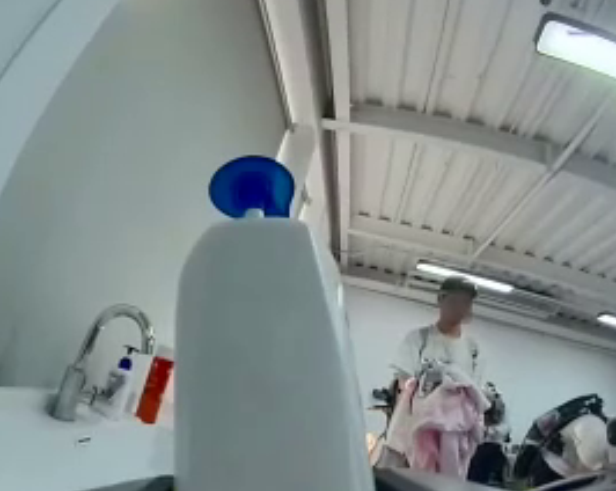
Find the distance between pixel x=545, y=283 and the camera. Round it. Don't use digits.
three hundred ninety-one centimetres

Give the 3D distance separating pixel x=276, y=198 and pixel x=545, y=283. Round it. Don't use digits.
four hundred seventy-nine centimetres

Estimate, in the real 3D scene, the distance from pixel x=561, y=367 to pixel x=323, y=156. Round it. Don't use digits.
four hundred eleven centimetres

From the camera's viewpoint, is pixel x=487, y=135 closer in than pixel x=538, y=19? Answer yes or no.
no

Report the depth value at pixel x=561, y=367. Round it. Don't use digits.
three hundred ninety-four centimetres

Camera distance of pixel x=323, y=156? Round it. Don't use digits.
two hundred seventy-four centimetres

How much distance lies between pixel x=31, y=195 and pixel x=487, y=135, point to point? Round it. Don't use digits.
two hundred fifty-six centimetres

